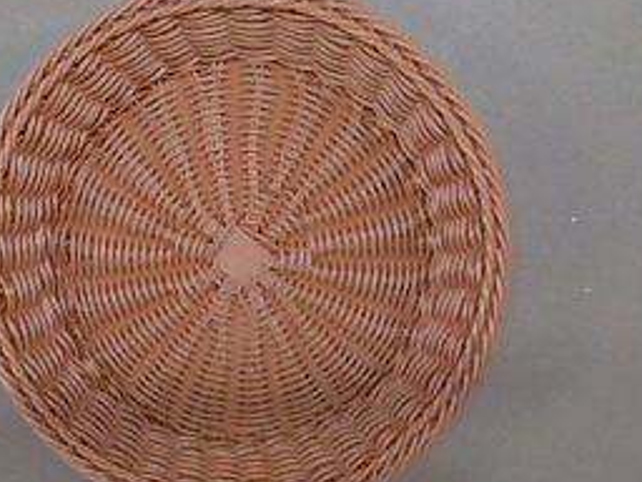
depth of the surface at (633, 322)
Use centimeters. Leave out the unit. 60
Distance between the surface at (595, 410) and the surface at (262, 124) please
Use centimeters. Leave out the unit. 27
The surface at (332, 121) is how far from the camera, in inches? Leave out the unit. 22
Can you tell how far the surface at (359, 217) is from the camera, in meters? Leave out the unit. 0.58
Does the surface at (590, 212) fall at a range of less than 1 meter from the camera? yes
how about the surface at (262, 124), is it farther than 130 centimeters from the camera no
